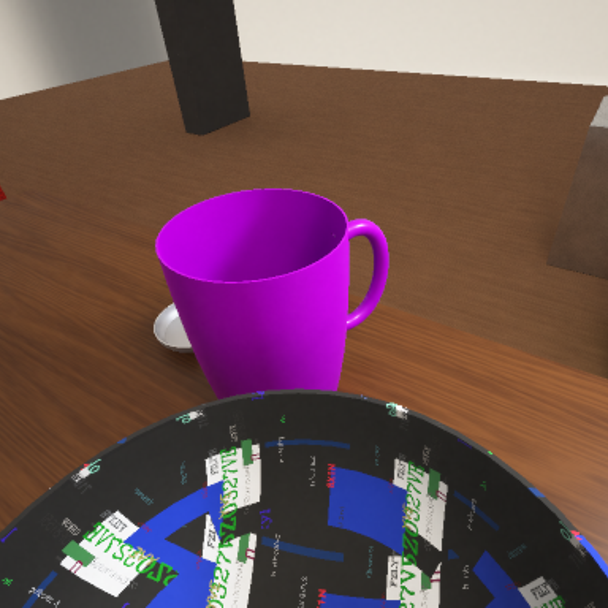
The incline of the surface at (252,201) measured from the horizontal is 90 deg.
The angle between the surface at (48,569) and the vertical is 11 deg.
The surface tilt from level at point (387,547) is 46 deg.
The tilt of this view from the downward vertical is 52 deg.
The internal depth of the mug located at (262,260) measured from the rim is 11.4 cm.
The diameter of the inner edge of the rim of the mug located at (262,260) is 9.6 cm.
